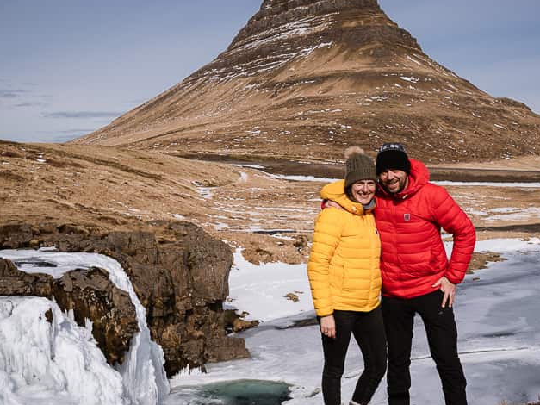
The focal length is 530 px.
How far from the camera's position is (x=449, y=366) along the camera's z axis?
623 cm

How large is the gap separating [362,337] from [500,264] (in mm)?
25332

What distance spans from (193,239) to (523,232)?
2787 centimetres

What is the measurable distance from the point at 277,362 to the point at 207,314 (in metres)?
2.95

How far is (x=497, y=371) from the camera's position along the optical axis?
12.6 meters

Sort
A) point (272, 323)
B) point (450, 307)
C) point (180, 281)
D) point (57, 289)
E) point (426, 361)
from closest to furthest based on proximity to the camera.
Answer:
point (450, 307) < point (57, 289) < point (426, 361) < point (180, 281) < point (272, 323)

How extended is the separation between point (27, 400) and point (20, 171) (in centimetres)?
3256

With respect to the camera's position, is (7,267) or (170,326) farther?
(170,326)

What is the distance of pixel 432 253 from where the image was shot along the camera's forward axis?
6.08 m

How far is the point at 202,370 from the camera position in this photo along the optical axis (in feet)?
48.4

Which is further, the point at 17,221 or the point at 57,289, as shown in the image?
the point at 17,221

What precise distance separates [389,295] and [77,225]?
15.7 metres

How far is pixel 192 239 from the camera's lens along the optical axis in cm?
1867

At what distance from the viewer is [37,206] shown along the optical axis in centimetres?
2570

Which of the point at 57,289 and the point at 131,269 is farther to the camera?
the point at 131,269

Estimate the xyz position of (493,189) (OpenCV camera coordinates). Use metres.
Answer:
(29.12, -1.72, 66.61)

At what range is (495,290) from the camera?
23.1m

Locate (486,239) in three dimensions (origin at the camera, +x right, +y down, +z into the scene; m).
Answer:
(14.52, 2.52, 34.43)

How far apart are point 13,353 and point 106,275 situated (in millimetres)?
3657

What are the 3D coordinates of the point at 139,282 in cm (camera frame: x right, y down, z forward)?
(-336, 207, 1392)

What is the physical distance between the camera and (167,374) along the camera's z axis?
14.0 meters

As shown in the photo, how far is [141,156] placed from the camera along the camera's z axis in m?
66.2

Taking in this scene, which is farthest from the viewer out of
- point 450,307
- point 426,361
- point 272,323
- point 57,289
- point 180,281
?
point 272,323
